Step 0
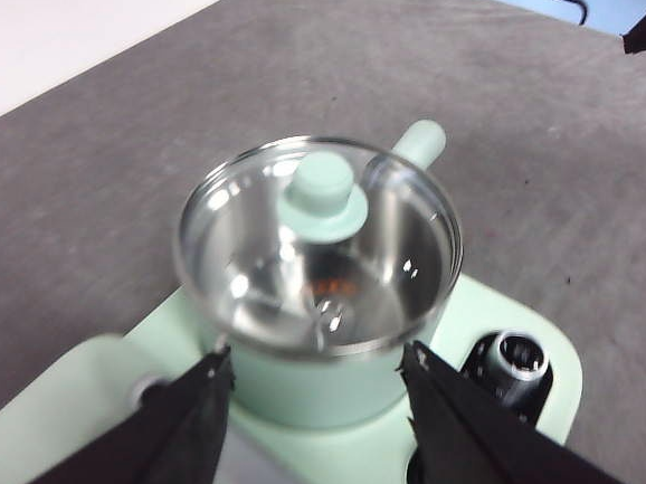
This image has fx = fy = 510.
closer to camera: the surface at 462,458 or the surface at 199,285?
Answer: the surface at 462,458
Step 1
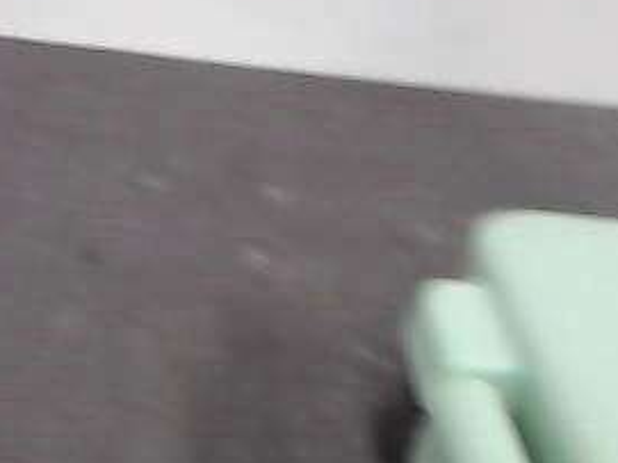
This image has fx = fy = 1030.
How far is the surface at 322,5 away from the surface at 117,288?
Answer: 33.1 centimeters
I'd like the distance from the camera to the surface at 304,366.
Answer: 41.6 centimeters
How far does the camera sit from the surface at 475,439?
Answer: 27.2 centimeters
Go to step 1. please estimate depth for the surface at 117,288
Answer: 44.6 centimeters
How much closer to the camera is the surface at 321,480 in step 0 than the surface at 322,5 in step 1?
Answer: 42.7 centimeters
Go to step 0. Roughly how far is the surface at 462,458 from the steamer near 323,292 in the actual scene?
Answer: 22.1 centimeters
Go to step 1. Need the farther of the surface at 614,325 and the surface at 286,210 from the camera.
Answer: the surface at 286,210
